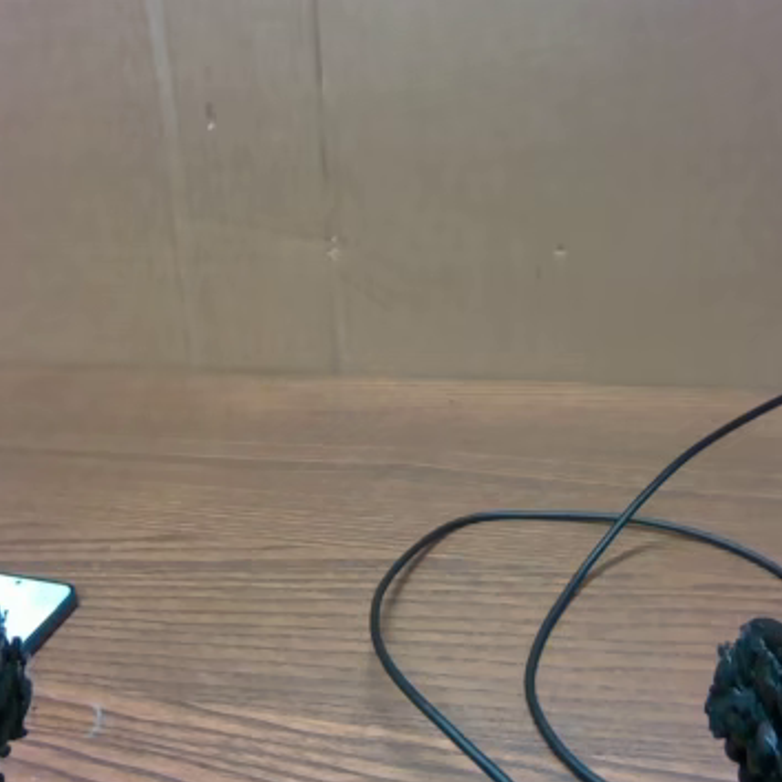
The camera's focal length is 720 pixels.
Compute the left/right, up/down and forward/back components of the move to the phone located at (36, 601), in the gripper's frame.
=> left by 18.7 centimeters, then down by 18.8 centimeters, then forward by 22.4 centimeters
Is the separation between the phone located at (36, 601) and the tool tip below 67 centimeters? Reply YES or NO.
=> YES
